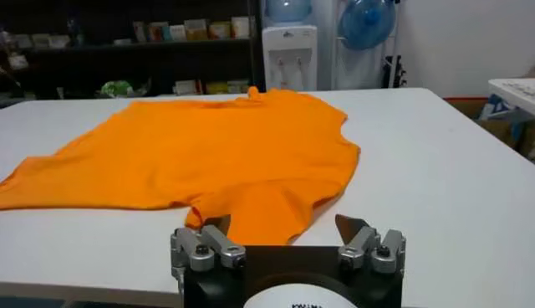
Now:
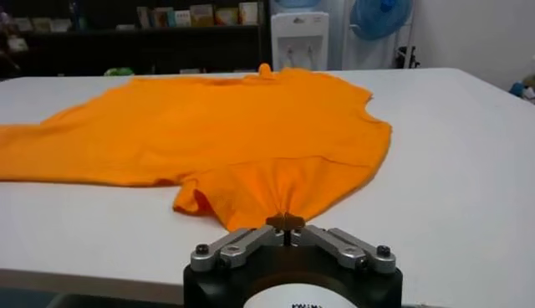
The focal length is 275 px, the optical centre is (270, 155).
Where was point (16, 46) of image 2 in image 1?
[16, 63]
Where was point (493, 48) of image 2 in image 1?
[474, 56]
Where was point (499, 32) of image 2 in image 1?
[479, 40]
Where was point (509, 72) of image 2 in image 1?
[490, 77]
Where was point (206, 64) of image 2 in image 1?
[201, 76]
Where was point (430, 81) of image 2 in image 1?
[402, 101]
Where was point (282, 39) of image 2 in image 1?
[273, 52]
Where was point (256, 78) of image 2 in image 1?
[246, 100]
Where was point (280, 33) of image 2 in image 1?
[271, 46]
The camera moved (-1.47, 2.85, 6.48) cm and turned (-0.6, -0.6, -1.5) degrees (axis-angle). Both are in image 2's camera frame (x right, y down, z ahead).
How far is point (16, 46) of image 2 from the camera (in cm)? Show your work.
Same point in image 1: (16, 63)
Lens distortion: small
Without the rotation = (16, 63) rotated by (0.6, 0.6, 1.5) degrees = (23, 54)
Shift in y = 54 - 46 = 8 px, too small to triangulate
Estimated depth: about 159.1 cm
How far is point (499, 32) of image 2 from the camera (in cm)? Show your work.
Same point in image 1: (479, 40)
Lens distortion: small
Without the rotation = (479, 40) rotated by (0.6, 0.6, 1.5) degrees = (488, 41)
Shift in x = 488 - 499 = -11 px
Pixels from centre = 488 - 270 = 218 px
Depth = (focal length * move right - pixels from centre * move ahead) / shift = (275 * (-1.47) - 218 * 6.48) / (-11) = (-404.25 - 1412.64) / (-11) = -1816.89 / (-11) = 165.2 cm
